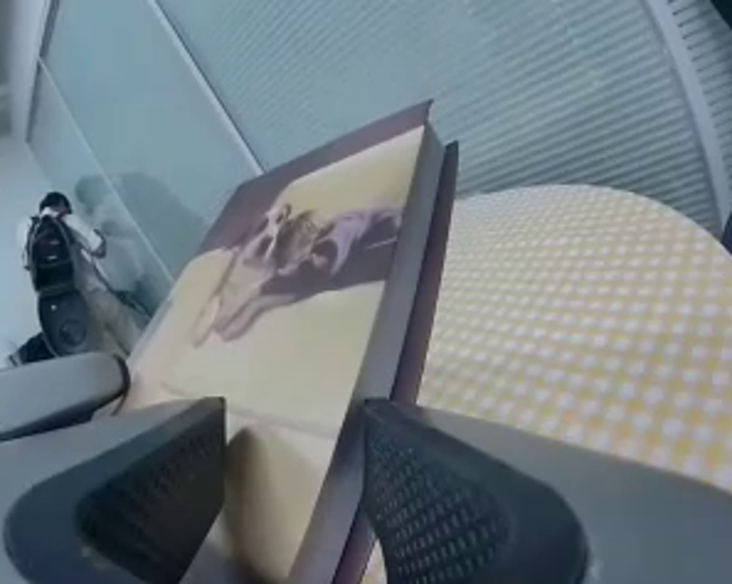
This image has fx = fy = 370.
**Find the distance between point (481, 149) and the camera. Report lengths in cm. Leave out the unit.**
80.0

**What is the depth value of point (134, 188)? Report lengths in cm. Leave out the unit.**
155.5

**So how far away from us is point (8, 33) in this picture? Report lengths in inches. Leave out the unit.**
49.6

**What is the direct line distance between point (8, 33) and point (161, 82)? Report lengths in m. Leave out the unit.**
1.611

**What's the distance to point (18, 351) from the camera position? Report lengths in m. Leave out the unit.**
1.968

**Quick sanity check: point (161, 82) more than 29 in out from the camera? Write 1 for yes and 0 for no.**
1

